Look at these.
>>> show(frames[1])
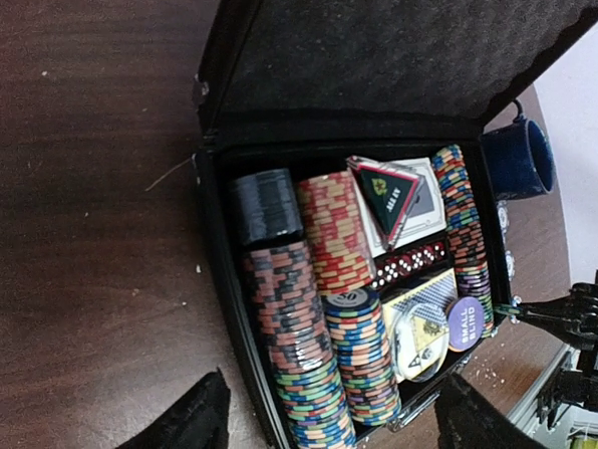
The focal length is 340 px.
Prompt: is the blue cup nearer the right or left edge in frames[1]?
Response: right

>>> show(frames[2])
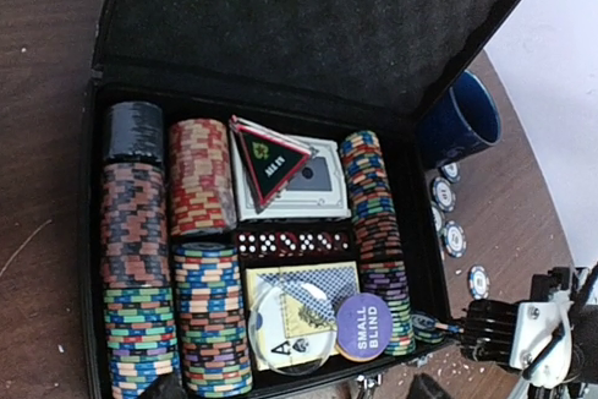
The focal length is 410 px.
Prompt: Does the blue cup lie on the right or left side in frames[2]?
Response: right

